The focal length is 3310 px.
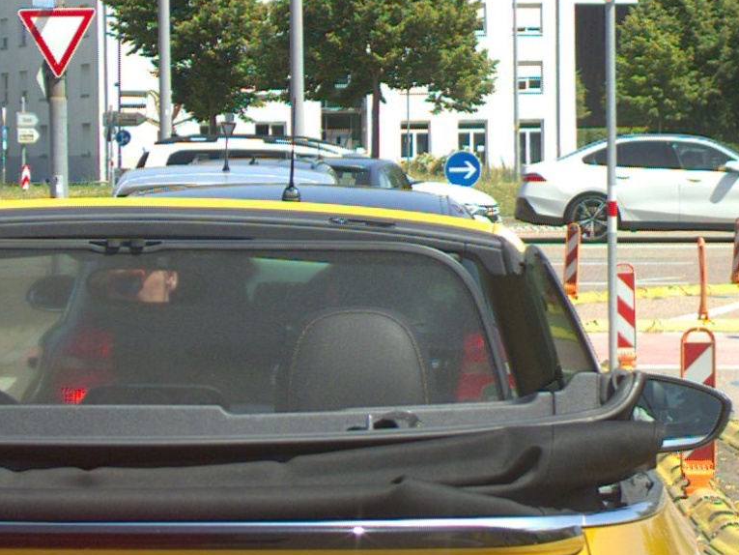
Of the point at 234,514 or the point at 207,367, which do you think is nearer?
the point at 234,514

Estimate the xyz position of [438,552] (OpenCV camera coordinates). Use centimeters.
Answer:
(8, 30, 370)

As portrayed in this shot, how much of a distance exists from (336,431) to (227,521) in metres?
0.97

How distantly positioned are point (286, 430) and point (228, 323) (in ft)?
0.56

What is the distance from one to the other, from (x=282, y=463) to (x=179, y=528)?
0.20m

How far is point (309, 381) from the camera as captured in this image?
4609 millimetres

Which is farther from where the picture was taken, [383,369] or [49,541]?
[383,369]

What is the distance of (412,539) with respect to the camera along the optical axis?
12.0ft

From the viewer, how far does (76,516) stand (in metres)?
3.67

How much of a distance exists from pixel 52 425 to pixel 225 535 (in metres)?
1.03

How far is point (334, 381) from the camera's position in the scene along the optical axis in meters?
4.61

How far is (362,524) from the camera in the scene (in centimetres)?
371

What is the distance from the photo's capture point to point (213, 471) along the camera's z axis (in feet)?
12.5

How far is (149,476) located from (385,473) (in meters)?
0.27

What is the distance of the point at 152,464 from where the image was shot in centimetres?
380

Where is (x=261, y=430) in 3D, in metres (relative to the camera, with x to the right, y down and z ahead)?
(-0.15, 0.21, 4.63)

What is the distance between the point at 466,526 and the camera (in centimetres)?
371

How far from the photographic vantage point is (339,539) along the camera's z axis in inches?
144

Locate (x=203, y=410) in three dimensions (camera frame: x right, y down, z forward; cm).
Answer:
(-23, 18, 463)

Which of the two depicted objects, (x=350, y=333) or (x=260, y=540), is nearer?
(x=260, y=540)

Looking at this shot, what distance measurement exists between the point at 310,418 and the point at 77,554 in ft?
3.44
